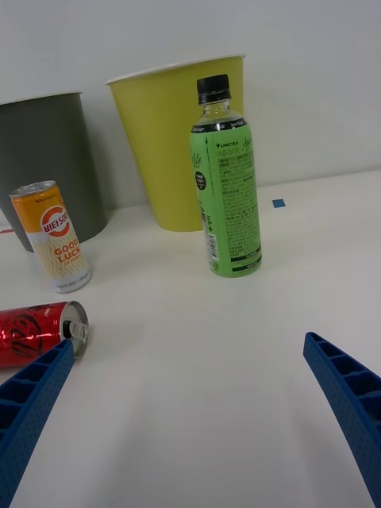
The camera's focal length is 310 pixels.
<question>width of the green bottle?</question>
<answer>0.06 metres</answer>
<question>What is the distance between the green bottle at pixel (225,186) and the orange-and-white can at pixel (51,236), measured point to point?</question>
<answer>0.21 metres</answer>
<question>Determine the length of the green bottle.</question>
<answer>0.21 metres</answer>
